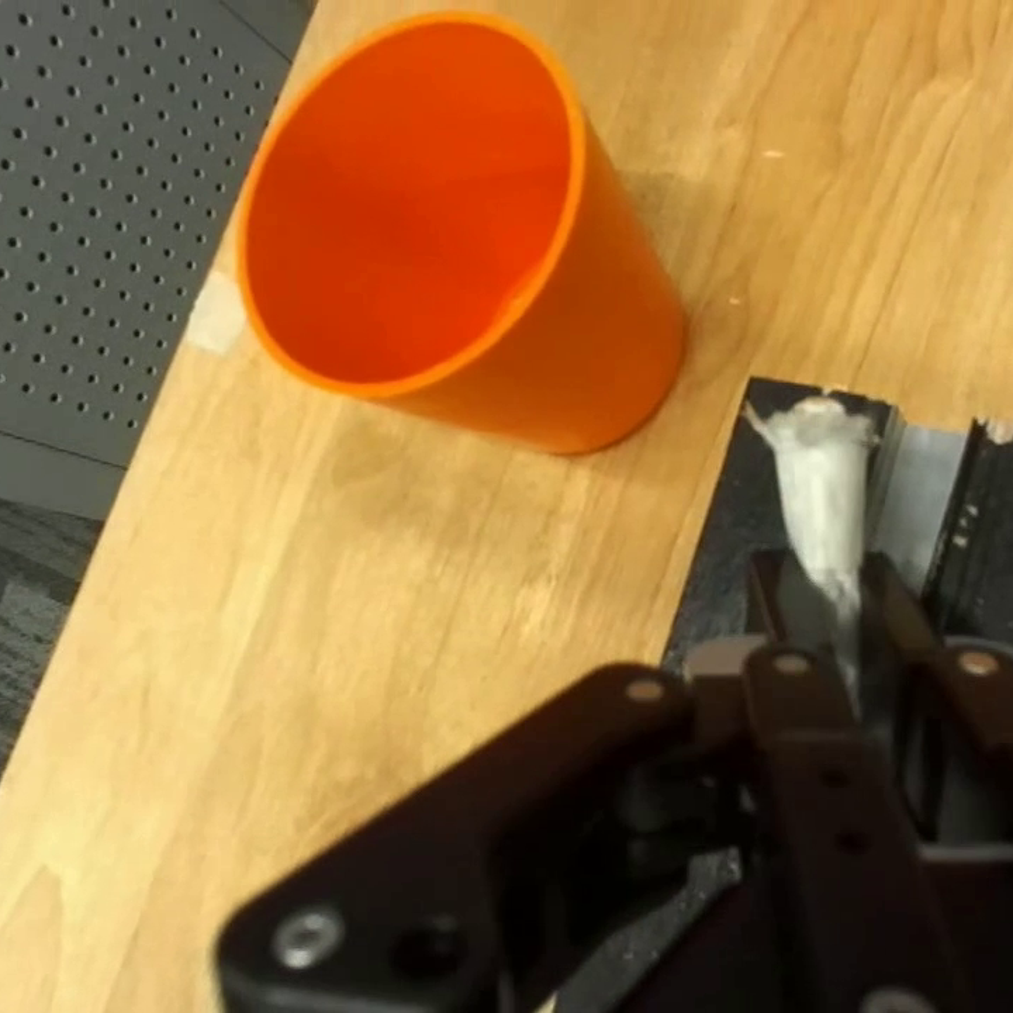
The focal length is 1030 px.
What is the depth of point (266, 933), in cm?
8.3
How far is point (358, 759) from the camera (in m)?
0.270
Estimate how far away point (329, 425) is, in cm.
29.6
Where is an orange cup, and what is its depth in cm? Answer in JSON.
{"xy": [459, 293], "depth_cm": 26.0}
